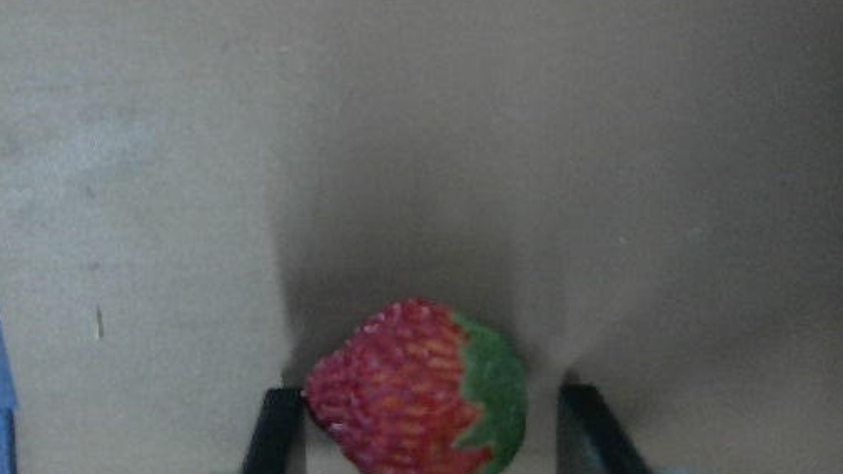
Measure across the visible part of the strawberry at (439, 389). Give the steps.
Physical span ~ 3.1 cm
Opposite edges: (356, 463), (499, 337)
Span in pixels = sqrt((499 - 356)**2 + (463 - 337)**2) = 191 px
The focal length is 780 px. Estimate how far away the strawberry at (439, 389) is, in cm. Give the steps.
Depth = focal length * physical span / span in pixels = 780 * 3.1 / 191 = 12.7 cm
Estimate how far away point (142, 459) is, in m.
0.158
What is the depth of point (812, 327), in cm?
14.5
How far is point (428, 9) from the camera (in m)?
0.130
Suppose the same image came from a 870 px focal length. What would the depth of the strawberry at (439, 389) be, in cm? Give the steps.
Depth = focal length * physical span / span in pixels = 870 * 3.1 / 191 = 14.1 cm
